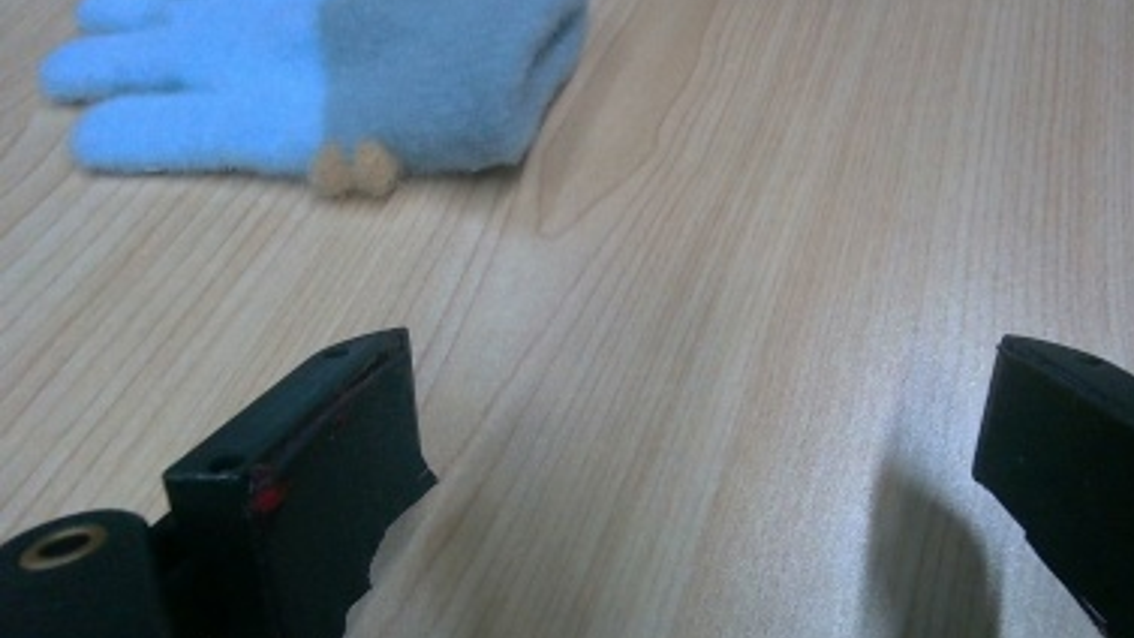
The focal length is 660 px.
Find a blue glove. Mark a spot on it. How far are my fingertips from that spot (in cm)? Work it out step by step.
Where the fingertips would meet: pixel (693, 387), depth ≈ 11.4 cm
Blue glove: pixel (353, 82), depth ≈ 14.0 cm
Forward = object depth - fingertip depth = 14.0 - 11.4 = 2.6 cm
Right of the fingertips ≈ -7.1 cm
Down from the fingertips ≈ -6.4 cm
Total distance = √(forward² + right² + down²) = √(2.6² + (-7.1)² + (-6.4)²) = 9.9 cm
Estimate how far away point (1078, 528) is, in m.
0.07
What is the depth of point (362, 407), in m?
0.08
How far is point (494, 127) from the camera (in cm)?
12.8
